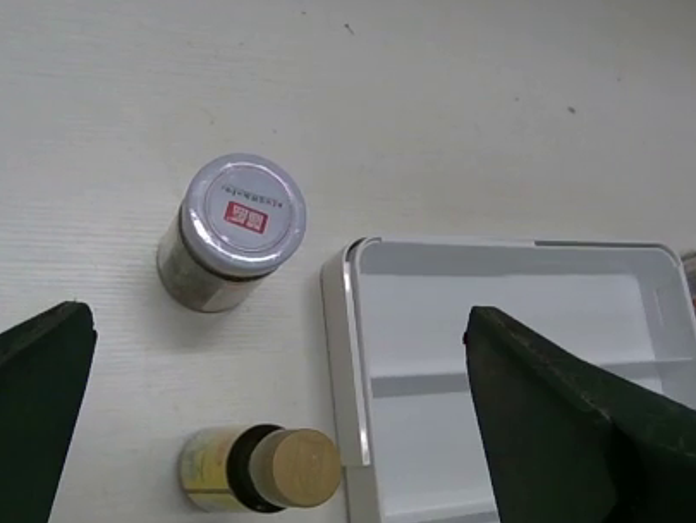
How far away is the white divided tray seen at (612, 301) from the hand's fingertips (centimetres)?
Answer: 43.4 cm.
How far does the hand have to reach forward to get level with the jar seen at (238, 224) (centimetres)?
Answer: 13.3 cm.
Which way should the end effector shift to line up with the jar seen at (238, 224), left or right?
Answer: Left.
